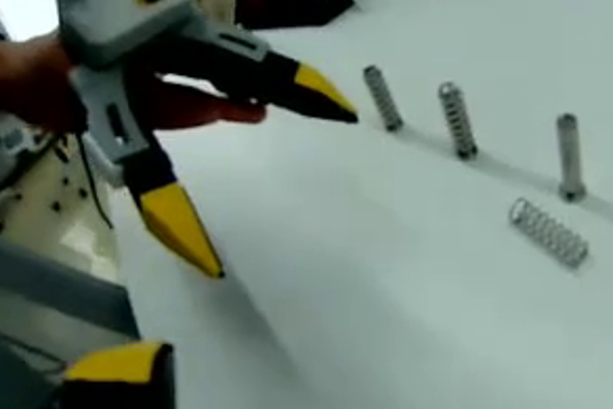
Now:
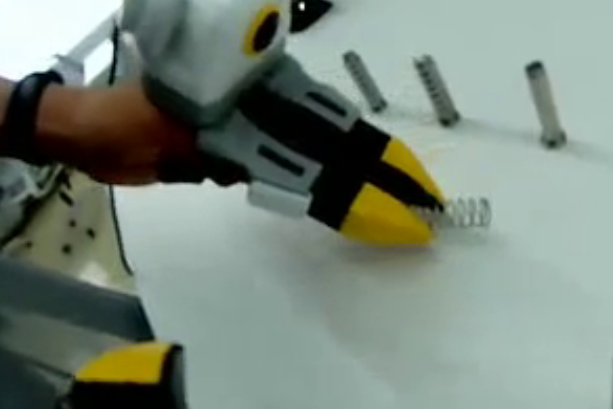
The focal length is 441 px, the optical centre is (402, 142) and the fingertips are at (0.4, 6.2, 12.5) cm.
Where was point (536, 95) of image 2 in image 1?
[563, 147]
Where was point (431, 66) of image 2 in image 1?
[457, 97]
